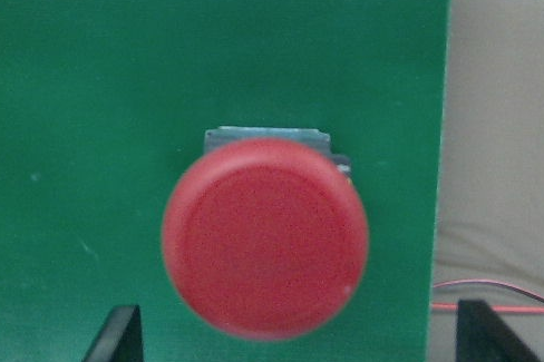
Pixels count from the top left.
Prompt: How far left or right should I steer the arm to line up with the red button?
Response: Close to 9mm to the left.

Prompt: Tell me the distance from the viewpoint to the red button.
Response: The depth is 129mm.

